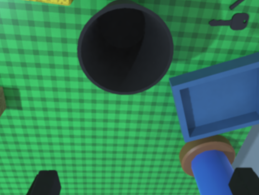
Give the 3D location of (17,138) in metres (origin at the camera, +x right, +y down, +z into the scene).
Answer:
(-0.171, 0.062, 0.341)

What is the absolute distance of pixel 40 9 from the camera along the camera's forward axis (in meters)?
0.240

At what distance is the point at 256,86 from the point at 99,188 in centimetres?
32.2

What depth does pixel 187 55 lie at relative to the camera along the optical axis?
279mm

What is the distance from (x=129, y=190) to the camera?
1.424ft

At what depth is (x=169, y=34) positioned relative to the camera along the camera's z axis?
0.180 m

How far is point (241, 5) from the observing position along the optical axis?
24.9 cm

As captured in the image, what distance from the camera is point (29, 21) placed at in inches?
9.70

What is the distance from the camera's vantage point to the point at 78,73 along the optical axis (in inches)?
11.21

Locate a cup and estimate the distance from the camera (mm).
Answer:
(125, 48), 265 mm

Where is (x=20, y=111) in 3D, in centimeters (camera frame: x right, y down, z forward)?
(-15.2, 1.9, 31.3)

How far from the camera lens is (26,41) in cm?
25.9

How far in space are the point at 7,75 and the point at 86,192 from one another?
266 mm

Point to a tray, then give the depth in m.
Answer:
(223,96), 0.314 m

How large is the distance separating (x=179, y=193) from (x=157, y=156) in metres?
0.128

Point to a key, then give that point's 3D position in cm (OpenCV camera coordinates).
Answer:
(232,22), at (11.9, -8.6, 25.6)
